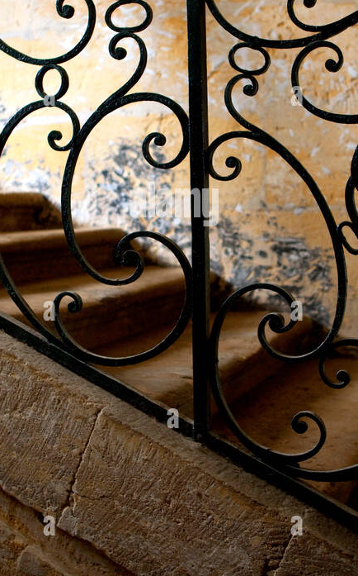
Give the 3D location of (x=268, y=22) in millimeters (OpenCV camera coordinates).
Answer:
(353, -1047, 2786)

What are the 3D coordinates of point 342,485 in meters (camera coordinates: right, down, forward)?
(0.38, 0.46, 1.71)

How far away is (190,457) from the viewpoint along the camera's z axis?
1434mm

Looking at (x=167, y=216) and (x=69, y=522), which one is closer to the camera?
(x=69, y=522)

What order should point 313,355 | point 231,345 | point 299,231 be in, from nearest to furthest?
point 313,355 < point 231,345 < point 299,231

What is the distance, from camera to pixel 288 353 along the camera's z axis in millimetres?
2563

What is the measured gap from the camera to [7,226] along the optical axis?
9.63ft

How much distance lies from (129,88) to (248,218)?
1554mm

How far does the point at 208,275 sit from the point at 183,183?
157 cm

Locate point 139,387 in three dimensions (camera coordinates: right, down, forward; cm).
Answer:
(-9, 23, 169)

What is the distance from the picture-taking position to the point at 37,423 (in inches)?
59.6

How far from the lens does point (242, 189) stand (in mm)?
2904

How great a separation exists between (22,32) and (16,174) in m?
0.65

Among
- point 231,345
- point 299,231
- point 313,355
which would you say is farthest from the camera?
point 299,231

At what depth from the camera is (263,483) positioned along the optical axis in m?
1.43

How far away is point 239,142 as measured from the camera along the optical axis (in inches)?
114

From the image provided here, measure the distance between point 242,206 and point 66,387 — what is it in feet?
5.22

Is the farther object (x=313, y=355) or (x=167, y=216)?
(x=167, y=216)

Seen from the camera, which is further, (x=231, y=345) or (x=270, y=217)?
(x=270, y=217)

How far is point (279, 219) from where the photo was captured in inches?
113

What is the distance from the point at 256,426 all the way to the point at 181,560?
532 mm

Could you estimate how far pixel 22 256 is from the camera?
2.40 m

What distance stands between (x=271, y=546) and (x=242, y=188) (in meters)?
1.76
